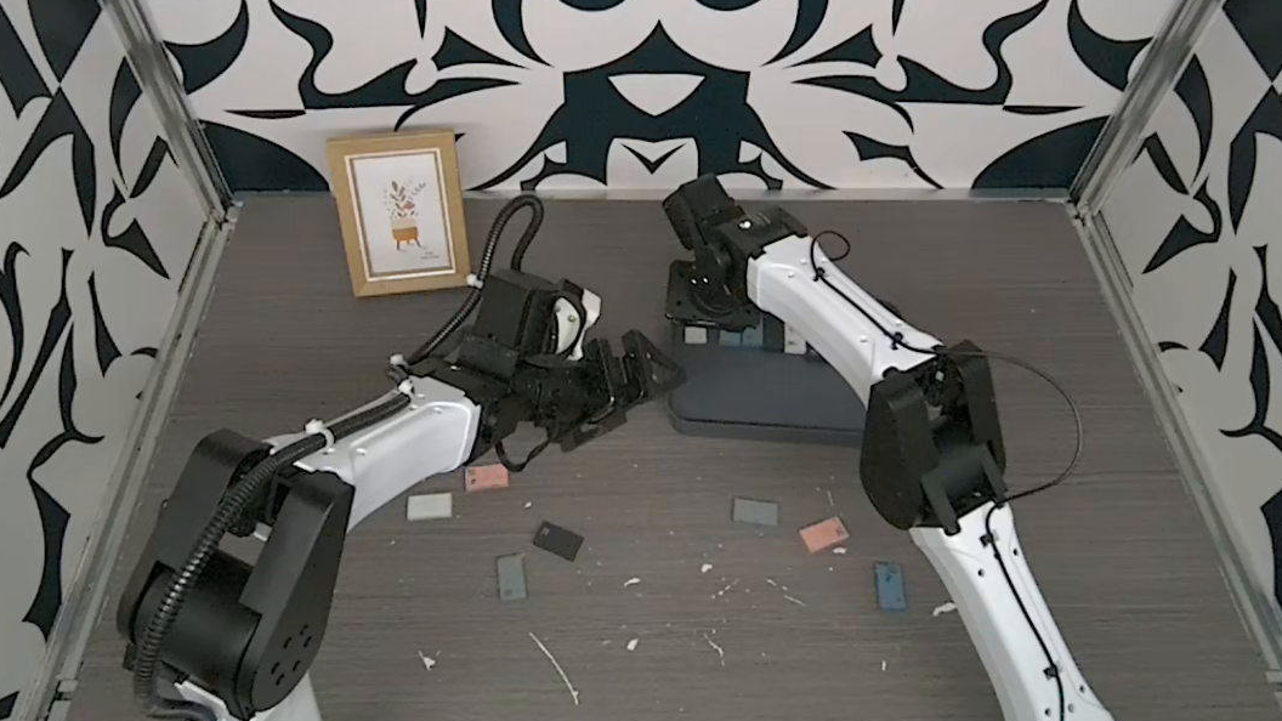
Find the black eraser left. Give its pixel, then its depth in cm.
(557, 540), 93.0 cm
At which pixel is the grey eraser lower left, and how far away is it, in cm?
(510, 569), 90.1 cm
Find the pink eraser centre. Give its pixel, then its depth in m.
(829, 532), 0.927 m
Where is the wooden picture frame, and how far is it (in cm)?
(404, 214), 108.1 cm
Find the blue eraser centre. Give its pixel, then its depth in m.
(889, 577), 0.895 m
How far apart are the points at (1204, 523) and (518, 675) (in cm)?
72.6
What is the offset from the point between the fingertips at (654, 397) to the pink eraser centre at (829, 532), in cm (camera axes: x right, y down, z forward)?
17.7, 13.9, 2.8
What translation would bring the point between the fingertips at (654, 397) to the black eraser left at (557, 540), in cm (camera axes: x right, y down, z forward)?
-9.7, 14.8, 3.1
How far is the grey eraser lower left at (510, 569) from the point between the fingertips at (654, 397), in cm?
22.0
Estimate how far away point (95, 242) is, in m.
0.994
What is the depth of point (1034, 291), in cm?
114.4
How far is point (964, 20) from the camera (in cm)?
107.1
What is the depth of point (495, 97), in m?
1.142
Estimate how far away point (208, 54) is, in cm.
108.5
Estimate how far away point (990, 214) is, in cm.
124.0
